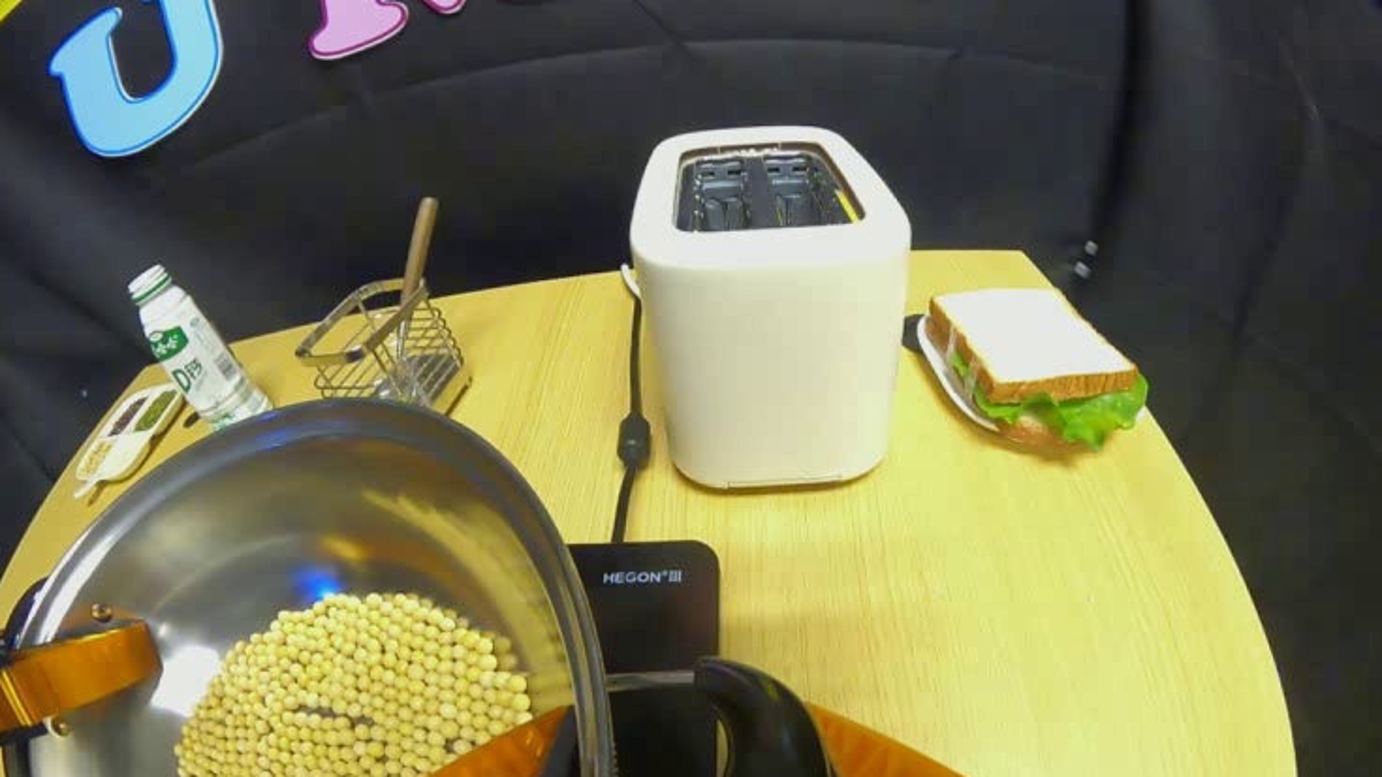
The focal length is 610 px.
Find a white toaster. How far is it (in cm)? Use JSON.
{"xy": [771, 303], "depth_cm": 23.0}
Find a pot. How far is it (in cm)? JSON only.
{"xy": [301, 548], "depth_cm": 20.8}
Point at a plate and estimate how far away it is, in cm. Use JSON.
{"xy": [954, 386], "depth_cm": 34.1}
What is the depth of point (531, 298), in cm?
54.0
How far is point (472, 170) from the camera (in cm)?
56.7
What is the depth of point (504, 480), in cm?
15.5
